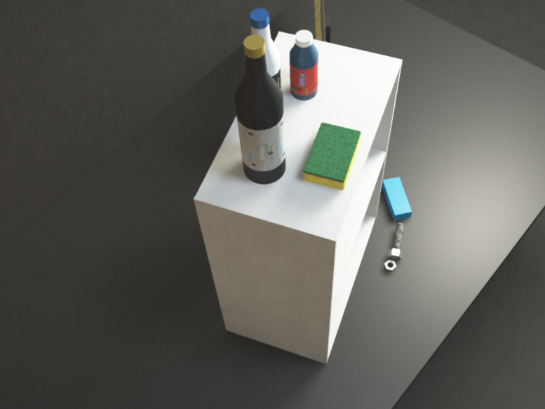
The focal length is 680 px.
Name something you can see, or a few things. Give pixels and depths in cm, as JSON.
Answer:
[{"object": "sponge", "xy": [332, 156], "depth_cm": 118.9}, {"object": "block", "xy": [396, 198], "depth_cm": 183.7}, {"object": "bottle", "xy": [304, 66], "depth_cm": 122.5}, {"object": "bolt", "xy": [396, 245], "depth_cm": 176.4}]

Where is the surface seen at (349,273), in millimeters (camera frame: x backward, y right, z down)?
(-1745, 197, 177)

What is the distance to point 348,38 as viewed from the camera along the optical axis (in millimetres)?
2212

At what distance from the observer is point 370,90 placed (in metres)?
1.308

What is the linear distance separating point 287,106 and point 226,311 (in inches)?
20.94

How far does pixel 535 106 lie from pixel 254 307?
3.621ft

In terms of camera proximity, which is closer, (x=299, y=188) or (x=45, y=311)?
(x=299, y=188)

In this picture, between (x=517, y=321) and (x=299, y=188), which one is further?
(x=517, y=321)

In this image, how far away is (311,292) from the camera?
133.0 cm

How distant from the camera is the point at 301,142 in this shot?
1246mm

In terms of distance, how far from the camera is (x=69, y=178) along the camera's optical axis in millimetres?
2866

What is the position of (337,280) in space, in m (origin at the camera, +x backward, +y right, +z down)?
(-1.415, 0.135, 0.157)

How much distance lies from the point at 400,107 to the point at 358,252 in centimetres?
51.8

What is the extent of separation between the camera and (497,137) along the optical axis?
1971 millimetres

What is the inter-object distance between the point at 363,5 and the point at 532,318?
1.253m

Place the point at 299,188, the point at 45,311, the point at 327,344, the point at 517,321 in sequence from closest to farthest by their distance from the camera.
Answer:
the point at 299,188
the point at 327,344
the point at 45,311
the point at 517,321

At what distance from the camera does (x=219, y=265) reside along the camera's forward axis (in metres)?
1.379

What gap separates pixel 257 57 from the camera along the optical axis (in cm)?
97.2
